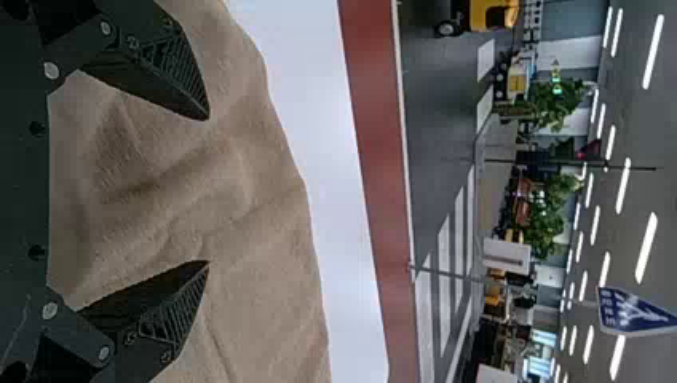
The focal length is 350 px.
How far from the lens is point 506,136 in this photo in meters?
8.825

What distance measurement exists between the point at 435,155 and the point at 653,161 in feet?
14.356

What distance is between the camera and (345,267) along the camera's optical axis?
0.528 meters

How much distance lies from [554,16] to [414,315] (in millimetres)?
13270

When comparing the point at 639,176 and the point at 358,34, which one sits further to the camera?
the point at 639,176

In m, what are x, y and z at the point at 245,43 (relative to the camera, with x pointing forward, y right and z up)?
(0.304, -0.083, 0.129)

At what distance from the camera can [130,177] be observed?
24.0 centimetres

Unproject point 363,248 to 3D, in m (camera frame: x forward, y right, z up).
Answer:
(0.574, 0.041, -0.096)

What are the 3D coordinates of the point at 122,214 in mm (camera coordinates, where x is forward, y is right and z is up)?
(228, -144, -16)

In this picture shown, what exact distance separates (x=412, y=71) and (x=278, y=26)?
3.015 m

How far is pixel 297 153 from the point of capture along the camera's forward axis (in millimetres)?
401

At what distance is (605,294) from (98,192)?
343.6 centimetres

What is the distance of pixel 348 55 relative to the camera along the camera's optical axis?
2089 mm

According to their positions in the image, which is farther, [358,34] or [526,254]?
[526,254]

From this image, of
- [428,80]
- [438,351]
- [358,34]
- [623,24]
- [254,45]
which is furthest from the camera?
[623,24]

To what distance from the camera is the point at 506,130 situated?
8.762 metres

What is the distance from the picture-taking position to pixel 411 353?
388.0cm

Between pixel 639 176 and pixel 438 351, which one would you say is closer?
pixel 438 351

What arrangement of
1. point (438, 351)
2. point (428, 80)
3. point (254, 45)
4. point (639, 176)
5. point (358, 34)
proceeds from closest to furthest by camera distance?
point (254, 45), point (358, 34), point (428, 80), point (438, 351), point (639, 176)

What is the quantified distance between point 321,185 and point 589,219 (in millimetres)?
12849

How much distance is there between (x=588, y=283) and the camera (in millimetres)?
9811

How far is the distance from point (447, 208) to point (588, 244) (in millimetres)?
8341

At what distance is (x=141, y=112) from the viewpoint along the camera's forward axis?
24.4 cm
